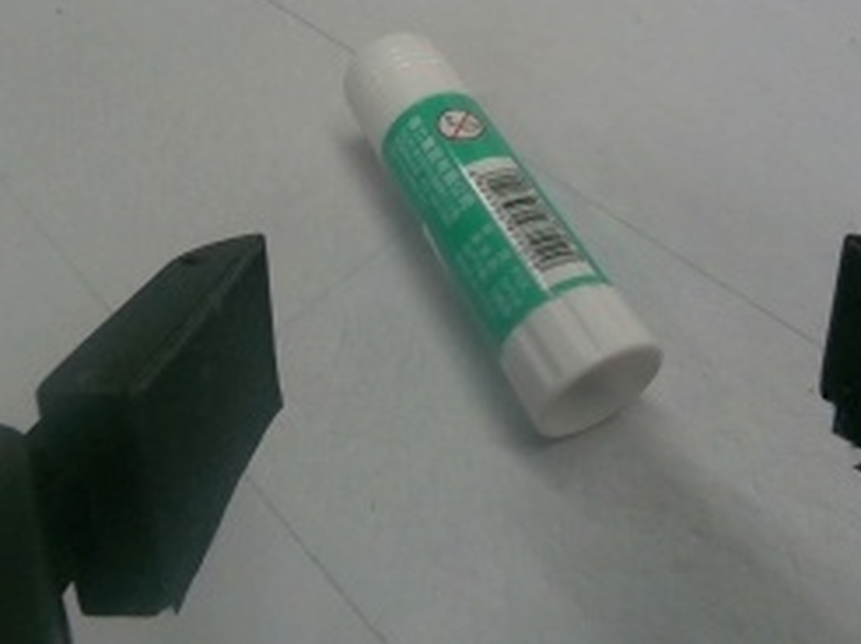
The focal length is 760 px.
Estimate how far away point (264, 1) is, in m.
0.235
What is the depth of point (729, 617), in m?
0.121
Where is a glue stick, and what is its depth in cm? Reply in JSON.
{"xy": [502, 229], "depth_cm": 13.9}
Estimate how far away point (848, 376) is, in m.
0.092
